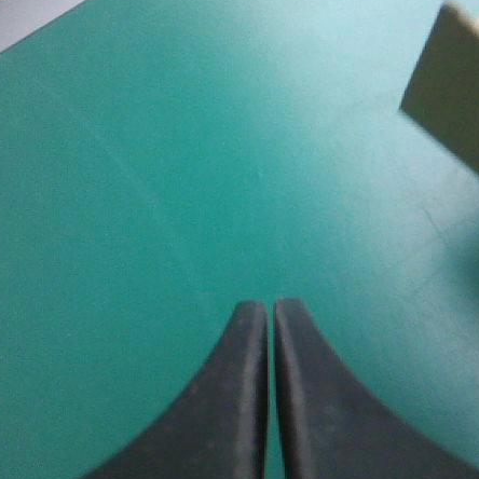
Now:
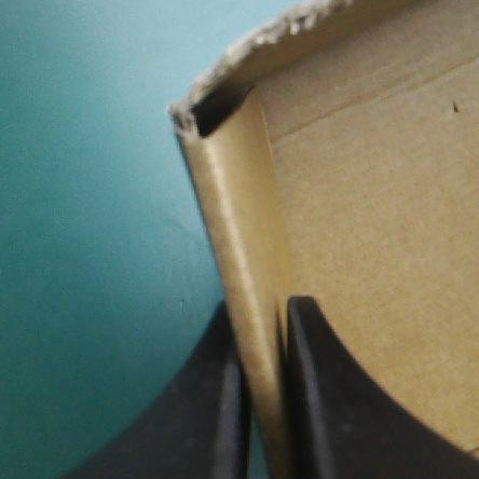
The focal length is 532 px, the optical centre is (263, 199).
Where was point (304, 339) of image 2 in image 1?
on the gripper
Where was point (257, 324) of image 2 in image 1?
moved
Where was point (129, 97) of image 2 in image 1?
[410, 16]
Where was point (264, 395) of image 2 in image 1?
moved
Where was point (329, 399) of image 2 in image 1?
on the gripper
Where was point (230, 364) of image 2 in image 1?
on the gripper
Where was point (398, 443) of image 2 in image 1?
on the gripper
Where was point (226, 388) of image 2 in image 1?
on the gripper
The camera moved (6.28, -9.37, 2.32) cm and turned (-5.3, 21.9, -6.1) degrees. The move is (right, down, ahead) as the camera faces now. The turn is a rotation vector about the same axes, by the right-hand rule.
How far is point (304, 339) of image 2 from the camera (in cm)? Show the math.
Same point in image 1: it moves with the camera, so can't triangulate
Estimated depth ≈ 9.6 cm
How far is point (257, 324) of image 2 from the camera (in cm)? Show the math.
Same point in image 1: it moved, so can't triangulate
Estimated depth ≈ 8.9 cm
